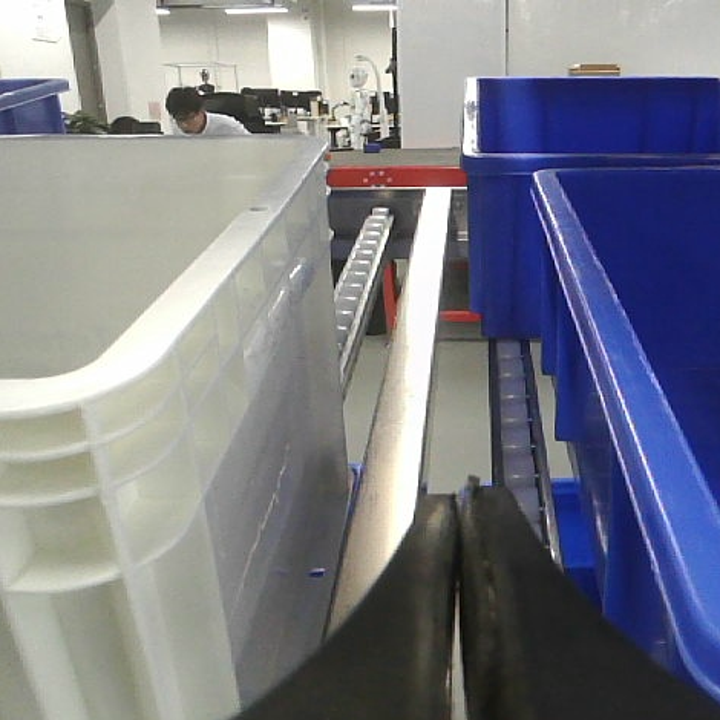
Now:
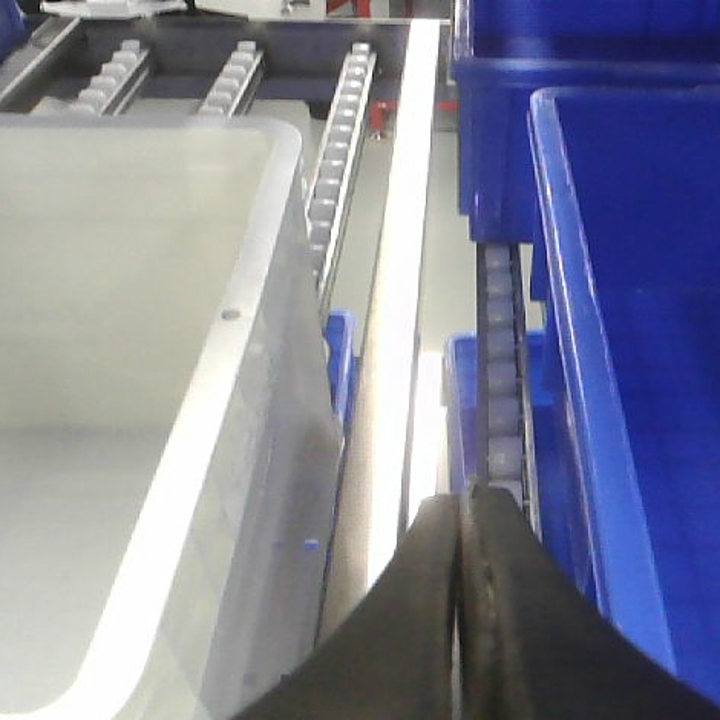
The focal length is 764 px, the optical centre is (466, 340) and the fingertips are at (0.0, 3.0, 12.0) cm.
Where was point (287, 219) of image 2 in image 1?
[311, 178]
